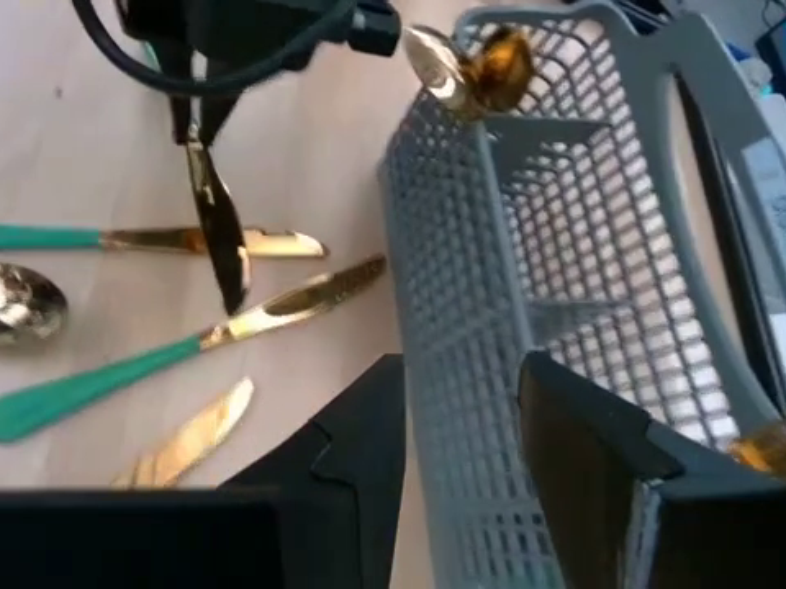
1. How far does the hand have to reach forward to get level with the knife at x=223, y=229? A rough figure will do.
Around 18 centimeters.
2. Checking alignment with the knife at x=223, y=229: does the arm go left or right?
Left.
